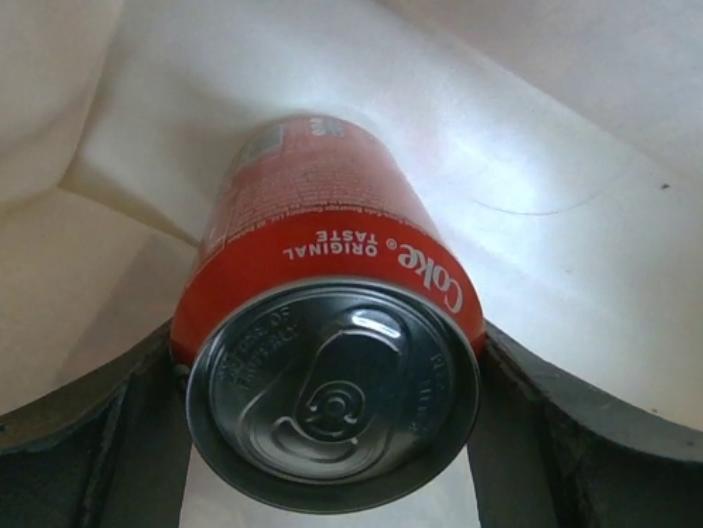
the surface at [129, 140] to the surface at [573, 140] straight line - 15.3 centimeters.
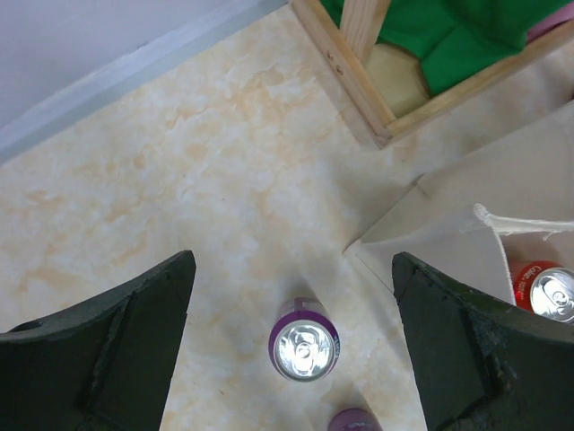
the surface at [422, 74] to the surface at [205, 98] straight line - 28.2 centimeters.
